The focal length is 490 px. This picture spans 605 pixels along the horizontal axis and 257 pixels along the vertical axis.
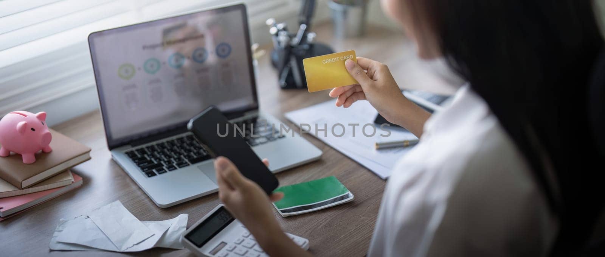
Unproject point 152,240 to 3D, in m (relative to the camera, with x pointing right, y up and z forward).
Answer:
(-0.25, -0.18, 0.81)

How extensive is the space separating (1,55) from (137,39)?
353mm

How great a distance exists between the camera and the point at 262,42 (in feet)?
5.49

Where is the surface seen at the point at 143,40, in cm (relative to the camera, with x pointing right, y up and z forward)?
(-34, 19, 104)

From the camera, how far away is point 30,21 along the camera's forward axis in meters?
1.15

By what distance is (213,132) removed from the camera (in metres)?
0.85

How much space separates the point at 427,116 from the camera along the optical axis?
38.4 inches

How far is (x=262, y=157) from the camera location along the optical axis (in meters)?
1.04

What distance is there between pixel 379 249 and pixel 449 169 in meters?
0.20

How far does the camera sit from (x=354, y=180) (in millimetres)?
987

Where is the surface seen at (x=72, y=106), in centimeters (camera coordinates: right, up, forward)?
(-59, 6, 125)

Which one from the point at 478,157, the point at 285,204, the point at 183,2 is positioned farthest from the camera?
the point at 183,2

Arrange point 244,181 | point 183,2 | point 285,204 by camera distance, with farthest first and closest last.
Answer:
1. point 183,2
2. point 285,204
3. point 244,181

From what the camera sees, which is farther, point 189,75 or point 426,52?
point 189,75

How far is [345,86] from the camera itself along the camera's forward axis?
40.1 inches

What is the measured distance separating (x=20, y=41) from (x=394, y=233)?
0.98m

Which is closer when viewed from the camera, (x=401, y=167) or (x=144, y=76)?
(x=401, y=167)

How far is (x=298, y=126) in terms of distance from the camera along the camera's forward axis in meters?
1.18

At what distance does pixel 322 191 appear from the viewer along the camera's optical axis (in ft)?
3.08

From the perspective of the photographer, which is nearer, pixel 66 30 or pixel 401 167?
pixel 401 167

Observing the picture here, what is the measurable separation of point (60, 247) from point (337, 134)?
0.62 m

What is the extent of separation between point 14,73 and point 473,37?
1.05m

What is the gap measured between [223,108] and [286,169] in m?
0.25
